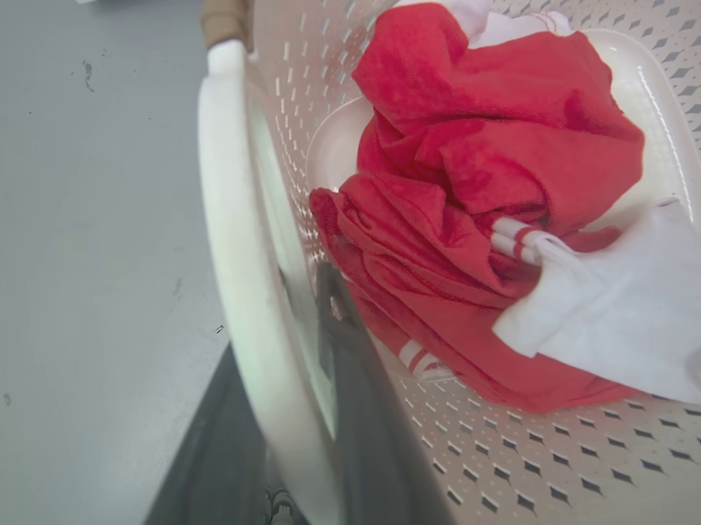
| viewer distance to the white cloth at x=633, y=327 | 20.4 cm. |
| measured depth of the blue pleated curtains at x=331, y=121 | Not visible. |
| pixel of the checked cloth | Checked cloth not visible. |
| lens-to-point x=533, y=189 distance | 18.3 cm. |
